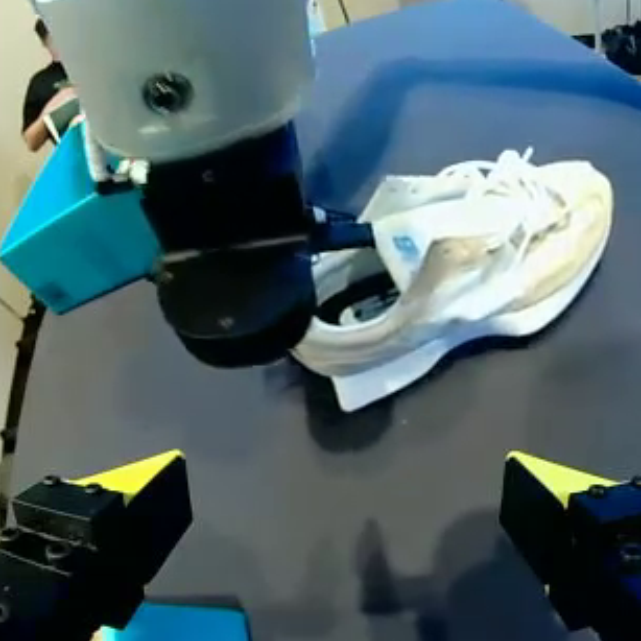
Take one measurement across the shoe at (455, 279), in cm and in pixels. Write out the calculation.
True span ~ 12.5 cm
Endpoints: (412, 178), (481, 338)
Apparent span = sqrt((481 - 412)**2 + (338 - 178)**2) = 174 px
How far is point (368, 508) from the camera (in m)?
0.296
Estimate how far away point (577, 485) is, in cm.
8.2
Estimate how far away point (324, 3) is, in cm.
191.6
